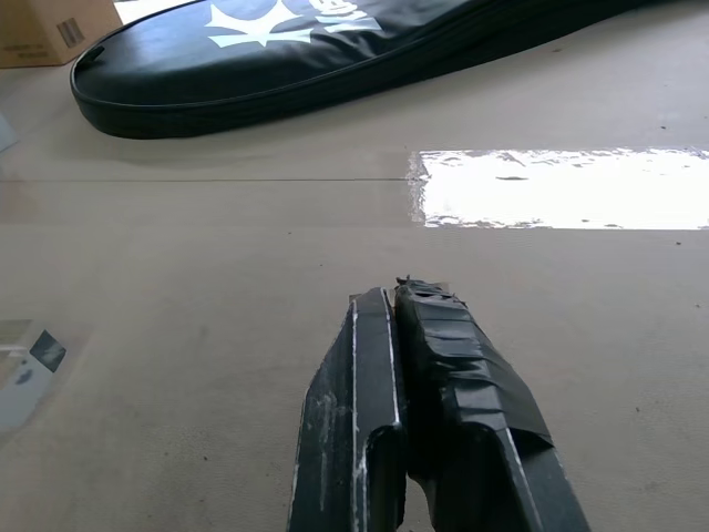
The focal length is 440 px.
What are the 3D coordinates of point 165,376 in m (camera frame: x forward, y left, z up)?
(0.154, 0.065, -0.038)

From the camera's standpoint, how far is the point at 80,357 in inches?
6.51

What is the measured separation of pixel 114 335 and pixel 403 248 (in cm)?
12.2

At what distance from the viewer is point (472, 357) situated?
0.220 ft

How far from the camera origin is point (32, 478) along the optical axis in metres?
0.13

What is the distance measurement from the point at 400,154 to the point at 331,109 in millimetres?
85

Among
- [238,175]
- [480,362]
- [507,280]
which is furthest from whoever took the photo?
[238,175]

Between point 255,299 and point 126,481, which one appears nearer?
point 126,481

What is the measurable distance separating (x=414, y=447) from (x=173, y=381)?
112mm

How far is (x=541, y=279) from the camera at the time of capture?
16.3 cm

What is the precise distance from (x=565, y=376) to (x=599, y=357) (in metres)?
0.01

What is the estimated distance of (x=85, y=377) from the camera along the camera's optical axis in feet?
0.52

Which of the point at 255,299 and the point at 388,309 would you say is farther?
the point at 255,299

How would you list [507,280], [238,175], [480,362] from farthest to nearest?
[238,175] → [507,280] → [480,362]

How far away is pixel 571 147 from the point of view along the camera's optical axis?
23.1cm

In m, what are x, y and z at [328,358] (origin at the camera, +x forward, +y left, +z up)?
(0.075, 0.003, -0.016)

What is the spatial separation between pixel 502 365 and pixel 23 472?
0.15 metres

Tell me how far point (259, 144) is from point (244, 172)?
3.3 cm

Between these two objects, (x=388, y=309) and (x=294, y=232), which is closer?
(x=388, y=309)

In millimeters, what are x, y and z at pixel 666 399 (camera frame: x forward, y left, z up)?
(127, -93, -39)

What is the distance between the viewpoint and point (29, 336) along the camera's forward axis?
167mm

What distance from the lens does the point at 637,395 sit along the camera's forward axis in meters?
0.13

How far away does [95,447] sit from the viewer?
137 millimetres
